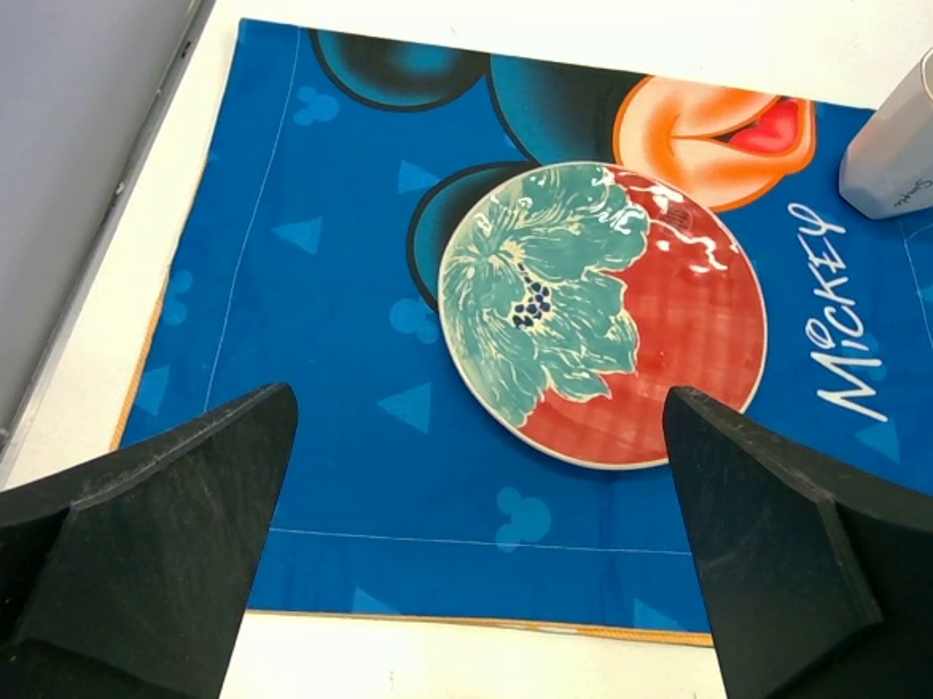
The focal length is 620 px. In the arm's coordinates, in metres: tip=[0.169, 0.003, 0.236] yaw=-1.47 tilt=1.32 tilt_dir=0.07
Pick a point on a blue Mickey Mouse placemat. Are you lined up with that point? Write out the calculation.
Blue Mickey Mouse placemat: pixel (359, 145)
Spot straight below the gripper: (445, 522)
Error right in the image: about -0.076 m
Error up in the image: about 0.264 m
Image right, in the arm's axes = (cos(yaw), sin(yaw)) = (cos(-1.47), sin(-1.47)) = (0.101, -0.995)
Image up, in the arm's axes = (-sin(yaw), cos(yaw)) = (0.995, 0.101)
Move = error right * image right + error up * image up = -0.076 * (0.101, -0.995) + 0.264 * (0.995, 0.101) = (0.255, 0.102) m
Target = tip + move = (0.169, 0.003) + (0.255, 0.102) = (0.424, 0.105) m
Length of the move = sqrt(0.255^2 + 0.102^2) = 0.275 m
Lined up (within 0.02 m)? 0.275 >= 0.02, so no
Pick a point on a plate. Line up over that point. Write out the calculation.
Plate: pixel (596, 292)
Spot straight below the gripper: (445, 522)
Error right in the image: about 0.095 m
Error up in the image: about 0.151 m
Image right, in the arm's axes = (cos(yaw), sin(yaw)) = (cos(-1.47), sin(-1.47)) = (0.101, -0.995)
Image up, in the arm's axes = (-sin(yaw), cos(yaw)) = (0.995, 0.101)
Move = error right * image right + error up * image up = 0.095 * (0.101, -0.995) + 0.151 * (0.995, 0.101) = (0.160, -0.079) m
Target = tip + move = (0.169, 0.003) + (0.160, -0.079) = (0.329, -0.076) m
Length of the move = sqrt(0.160^2 + (-0.079)^2) = 0.178 m
Lined up before moving (within 0.02 m)? 0.178 >= 0.02, so no
